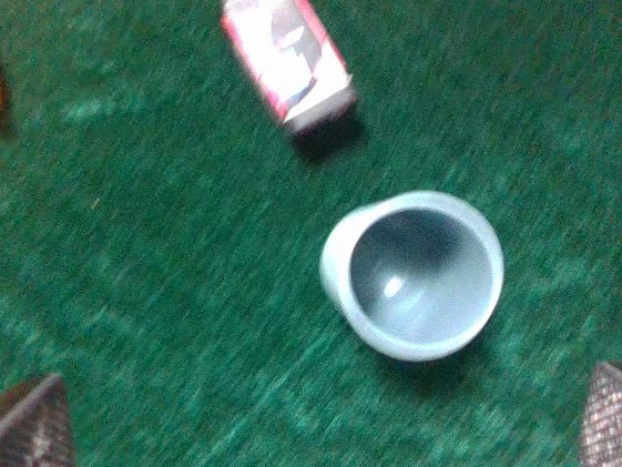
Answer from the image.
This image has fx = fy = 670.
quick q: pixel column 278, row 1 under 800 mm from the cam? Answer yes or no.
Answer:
Yes.
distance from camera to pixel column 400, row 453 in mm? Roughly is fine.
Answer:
400 mm.
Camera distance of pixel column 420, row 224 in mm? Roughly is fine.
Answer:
334 mm.
